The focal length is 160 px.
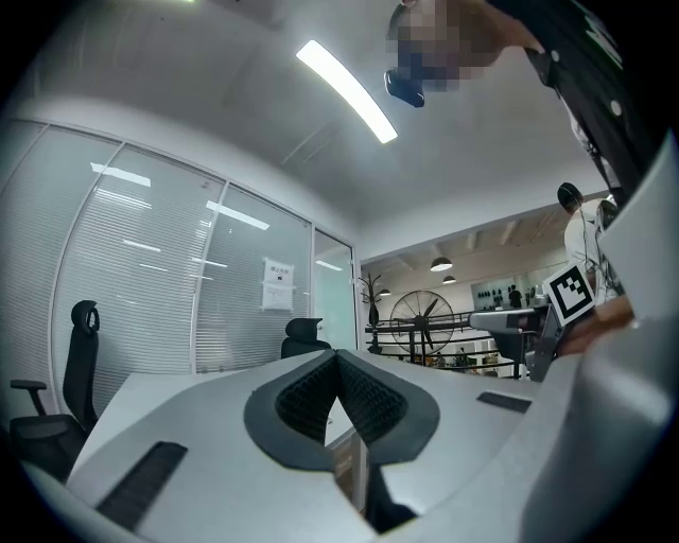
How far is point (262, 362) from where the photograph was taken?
1175mm

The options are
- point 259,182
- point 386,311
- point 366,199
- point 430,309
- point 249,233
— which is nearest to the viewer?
point 249,233

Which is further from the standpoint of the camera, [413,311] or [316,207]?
[316,207]

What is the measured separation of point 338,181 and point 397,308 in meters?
2.347

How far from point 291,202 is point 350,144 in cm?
128.7

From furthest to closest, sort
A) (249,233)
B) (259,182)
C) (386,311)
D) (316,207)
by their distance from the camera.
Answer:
(386,311) > (316,207) > (259,182) > (249,233)

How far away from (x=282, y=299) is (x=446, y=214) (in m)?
2.383

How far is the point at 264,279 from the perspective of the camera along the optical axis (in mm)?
1366

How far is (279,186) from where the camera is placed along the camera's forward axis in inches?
67.02

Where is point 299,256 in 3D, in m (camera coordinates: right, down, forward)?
(-0.394, -0.172, 1.742)

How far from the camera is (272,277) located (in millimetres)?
1426

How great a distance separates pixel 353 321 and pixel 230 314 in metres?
1.700

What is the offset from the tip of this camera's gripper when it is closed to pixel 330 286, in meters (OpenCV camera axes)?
(-0.072, 0.148, 1.987)

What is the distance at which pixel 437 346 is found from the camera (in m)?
1.585

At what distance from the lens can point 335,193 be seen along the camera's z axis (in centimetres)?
257.1

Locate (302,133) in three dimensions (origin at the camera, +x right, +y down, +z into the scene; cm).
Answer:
(-42.9, -184.3, 171.6)

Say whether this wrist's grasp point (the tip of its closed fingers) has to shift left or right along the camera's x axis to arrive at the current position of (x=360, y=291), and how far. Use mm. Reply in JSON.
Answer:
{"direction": "right", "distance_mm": 384}

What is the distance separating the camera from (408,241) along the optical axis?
7.400 ft

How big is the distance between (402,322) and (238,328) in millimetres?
1758

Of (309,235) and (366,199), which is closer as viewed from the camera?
(309,235)

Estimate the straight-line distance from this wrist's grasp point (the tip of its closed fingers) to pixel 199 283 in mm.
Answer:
1296

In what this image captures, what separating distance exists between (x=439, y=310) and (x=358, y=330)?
1.178 metres

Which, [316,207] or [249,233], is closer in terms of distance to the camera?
[249,233]

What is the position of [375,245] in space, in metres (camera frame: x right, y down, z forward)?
(0.667, -0.440, 2.629)

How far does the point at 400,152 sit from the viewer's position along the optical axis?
2050mm

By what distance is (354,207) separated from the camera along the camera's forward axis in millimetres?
2976

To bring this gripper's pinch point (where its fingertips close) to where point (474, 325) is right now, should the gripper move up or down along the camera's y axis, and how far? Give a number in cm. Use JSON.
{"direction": "down", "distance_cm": 2.4}
